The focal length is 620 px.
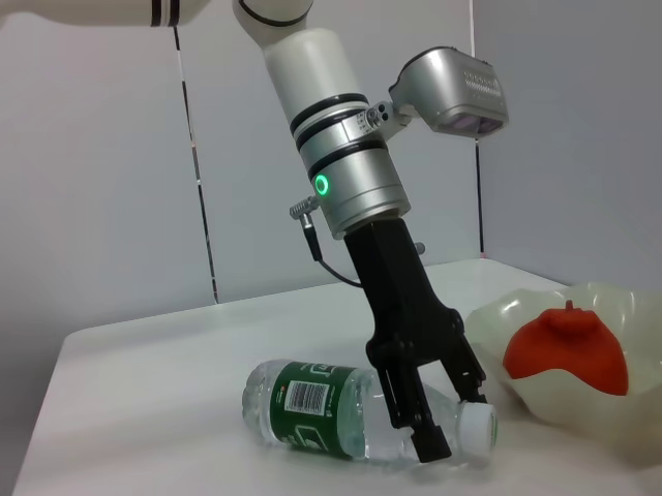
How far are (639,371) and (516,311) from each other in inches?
4.27

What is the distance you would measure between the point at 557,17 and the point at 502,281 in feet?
1.07

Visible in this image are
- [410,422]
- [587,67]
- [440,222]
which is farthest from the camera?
[440,222]

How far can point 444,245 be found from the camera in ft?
3.09

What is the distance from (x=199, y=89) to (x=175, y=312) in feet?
0.98

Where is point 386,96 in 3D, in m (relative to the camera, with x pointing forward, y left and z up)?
(0.869, -0.067, 0.212)

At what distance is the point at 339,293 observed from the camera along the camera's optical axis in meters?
0.84

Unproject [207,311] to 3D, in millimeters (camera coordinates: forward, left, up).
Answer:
(818, 170, -81)

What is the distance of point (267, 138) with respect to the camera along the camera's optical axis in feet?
2.77

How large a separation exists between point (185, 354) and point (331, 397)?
29.3 cm

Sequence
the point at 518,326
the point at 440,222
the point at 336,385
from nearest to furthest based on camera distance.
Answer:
the point at 336,385, the point at 518,326, the point at 440,222

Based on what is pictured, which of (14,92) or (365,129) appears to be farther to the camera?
(14,92)

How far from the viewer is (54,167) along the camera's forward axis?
78.6 centimetres

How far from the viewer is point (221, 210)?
0.85 m

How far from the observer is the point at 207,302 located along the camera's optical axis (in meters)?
0.87

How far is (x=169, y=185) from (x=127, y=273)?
12.9 centimetres

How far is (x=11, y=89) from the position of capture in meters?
0.76

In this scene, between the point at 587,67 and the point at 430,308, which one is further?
the point at 587,67

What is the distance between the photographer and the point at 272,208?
0.87m

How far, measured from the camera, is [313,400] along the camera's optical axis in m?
0.43

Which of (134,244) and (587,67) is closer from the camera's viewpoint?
(587,67)

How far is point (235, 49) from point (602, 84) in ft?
1.45

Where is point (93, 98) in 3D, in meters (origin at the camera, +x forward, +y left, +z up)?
(0.782, 0.302, 0.187)
